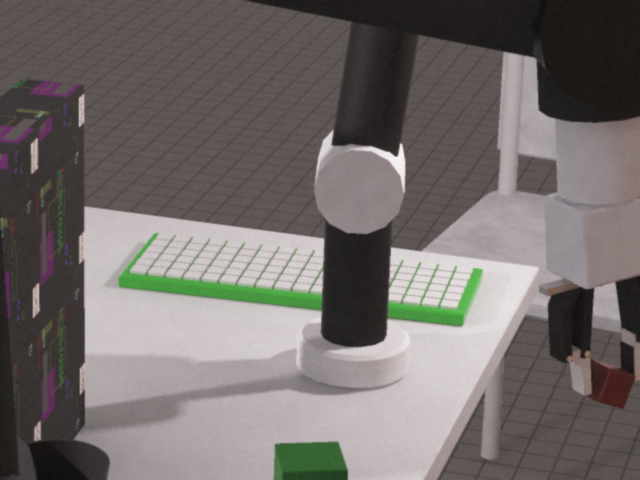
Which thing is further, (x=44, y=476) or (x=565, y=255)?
(x=44, y=476)

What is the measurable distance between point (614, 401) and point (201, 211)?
10.557ft

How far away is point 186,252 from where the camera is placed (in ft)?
8.030

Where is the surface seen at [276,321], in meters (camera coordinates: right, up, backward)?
(-0.043, -0.081, -2.327)

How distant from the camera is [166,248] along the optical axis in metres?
2.456

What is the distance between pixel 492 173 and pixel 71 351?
318.1 cm

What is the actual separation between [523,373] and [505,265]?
1.677m

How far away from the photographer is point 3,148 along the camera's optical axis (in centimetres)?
181.8

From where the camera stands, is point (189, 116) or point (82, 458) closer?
point (82, 458)

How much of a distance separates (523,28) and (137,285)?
91.9 centimetres

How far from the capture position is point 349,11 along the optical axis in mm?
1532

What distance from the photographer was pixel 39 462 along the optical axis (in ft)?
6.034

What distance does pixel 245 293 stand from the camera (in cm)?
236.7

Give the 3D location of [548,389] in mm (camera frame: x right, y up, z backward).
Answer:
(400, -262, -4085)

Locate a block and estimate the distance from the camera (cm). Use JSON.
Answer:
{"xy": [611, 384], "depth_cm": 167.2}

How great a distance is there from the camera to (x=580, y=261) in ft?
5.314

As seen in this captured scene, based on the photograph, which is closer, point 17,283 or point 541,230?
point 17,283

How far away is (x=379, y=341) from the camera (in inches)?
86.50
